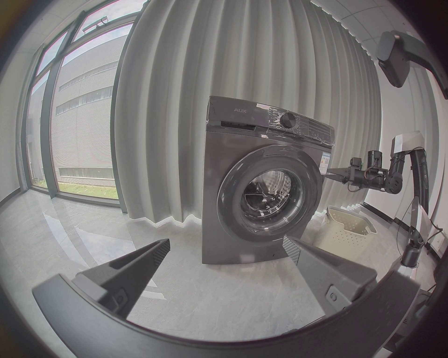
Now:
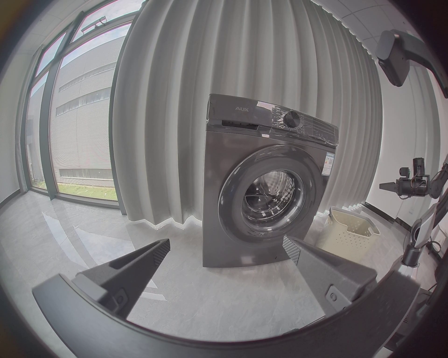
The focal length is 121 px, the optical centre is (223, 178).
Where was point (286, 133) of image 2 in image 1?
[282, 133]
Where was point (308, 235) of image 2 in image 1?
[306, 234]
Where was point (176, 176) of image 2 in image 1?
[177, 175]
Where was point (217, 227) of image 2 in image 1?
[216, 224]
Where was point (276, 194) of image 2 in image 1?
[274, 193]
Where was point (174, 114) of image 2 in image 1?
[175, 115]
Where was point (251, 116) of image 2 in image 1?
[249, 117]
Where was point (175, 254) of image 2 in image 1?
[174, 251]
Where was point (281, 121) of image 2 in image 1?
[277, 122]
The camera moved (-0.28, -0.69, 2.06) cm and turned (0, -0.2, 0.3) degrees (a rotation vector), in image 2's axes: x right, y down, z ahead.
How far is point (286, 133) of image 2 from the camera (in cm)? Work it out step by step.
In image 1: (282, 133)
Lens distortion: too large to triangulate
Estimated depth ≈ 38.3 cm
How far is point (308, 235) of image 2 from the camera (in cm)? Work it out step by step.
In image 1: (306, 234)
Lens distortion: too large to triangulate
Estimated depth ≈ 87.1 cm
